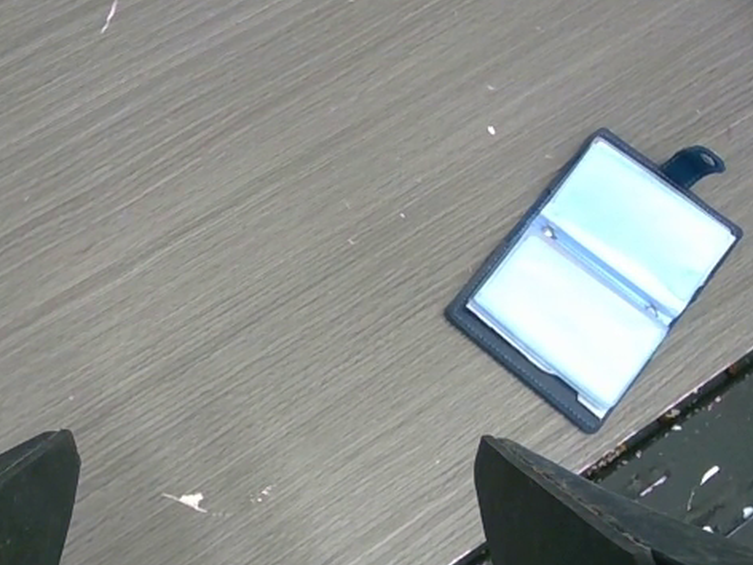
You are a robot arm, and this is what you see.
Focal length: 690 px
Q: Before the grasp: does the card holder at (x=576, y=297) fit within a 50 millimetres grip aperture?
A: No.
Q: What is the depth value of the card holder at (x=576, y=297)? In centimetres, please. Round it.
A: 38 centimetres.
